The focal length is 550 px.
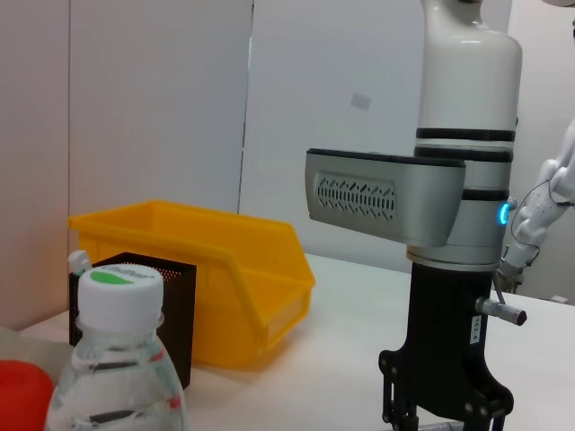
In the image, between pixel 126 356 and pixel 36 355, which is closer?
pixel 126 356

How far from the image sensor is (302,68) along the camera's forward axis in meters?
0.90

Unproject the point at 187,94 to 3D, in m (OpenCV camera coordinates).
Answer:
(-0.133, -0.174, 0.773)

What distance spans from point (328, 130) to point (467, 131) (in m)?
0.60

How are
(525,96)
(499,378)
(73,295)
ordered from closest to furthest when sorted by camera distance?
(73,295) → (499,378) → (525,96)

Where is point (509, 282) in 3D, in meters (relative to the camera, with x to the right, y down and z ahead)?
(0.835, 0.237, 2.020)

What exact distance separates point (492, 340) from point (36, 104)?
21.85 inches

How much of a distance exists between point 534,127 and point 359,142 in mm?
1844

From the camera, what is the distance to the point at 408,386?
34.5cm

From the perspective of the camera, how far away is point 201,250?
486mm

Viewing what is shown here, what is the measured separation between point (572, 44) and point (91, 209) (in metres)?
2.34

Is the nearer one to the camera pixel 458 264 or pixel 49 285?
pixel 458 264

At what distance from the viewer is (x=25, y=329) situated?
1.880 feet

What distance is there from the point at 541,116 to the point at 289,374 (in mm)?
2283

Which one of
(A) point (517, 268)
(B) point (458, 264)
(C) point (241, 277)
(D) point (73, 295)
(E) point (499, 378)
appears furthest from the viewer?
(A) point (517, 268)

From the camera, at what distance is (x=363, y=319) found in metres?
0.67

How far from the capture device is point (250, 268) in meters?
0.62

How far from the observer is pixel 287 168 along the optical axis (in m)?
0.94

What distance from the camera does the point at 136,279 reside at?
215mm

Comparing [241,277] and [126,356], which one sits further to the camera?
[241,277]

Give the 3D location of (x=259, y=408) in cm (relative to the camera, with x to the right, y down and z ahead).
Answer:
(-1.9, 15.9, 45.9)

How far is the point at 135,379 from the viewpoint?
21.7 centimetres

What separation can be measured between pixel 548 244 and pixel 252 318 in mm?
2357
